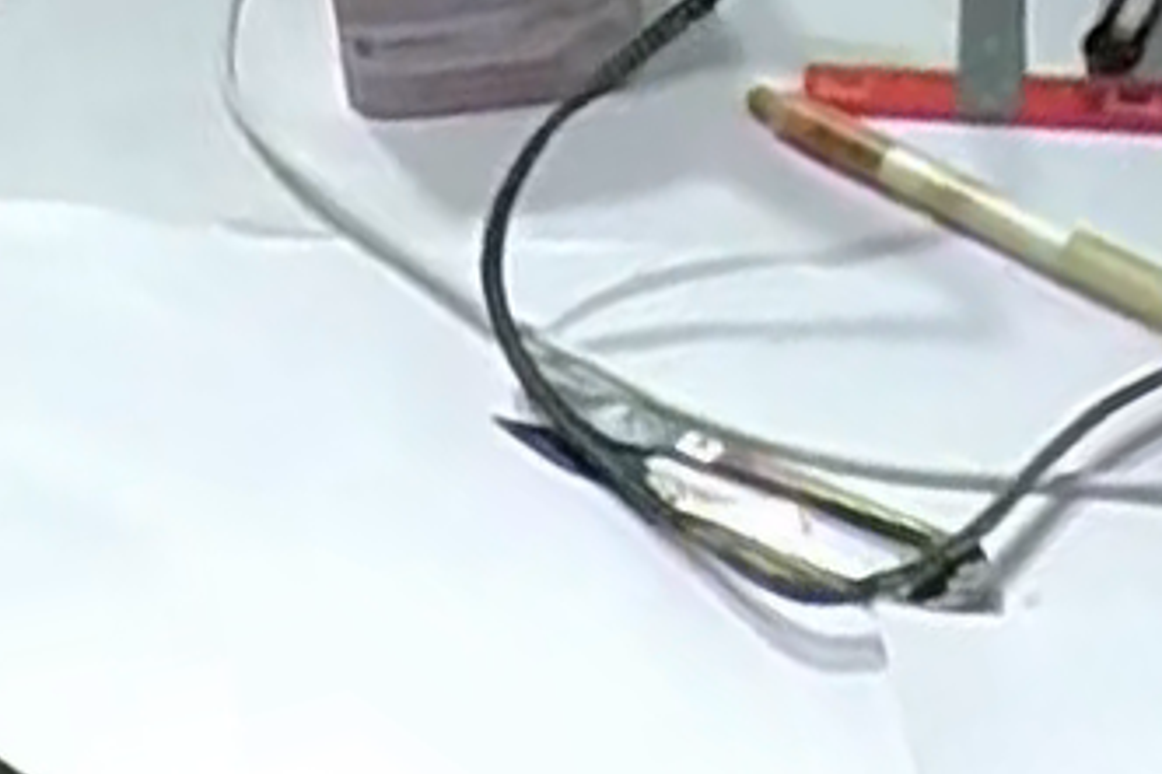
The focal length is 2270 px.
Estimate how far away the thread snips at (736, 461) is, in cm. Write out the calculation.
Endpoints: (531, 356), (998, 605)
Physical span ≈ 10.5 cm
Span in pixels = √((998 - 531)² + (605 - 356)²) = 529 px
Depth = focal length × physical span / span in pixels = 2270 × 10.5 / 529 = 45.1 cm
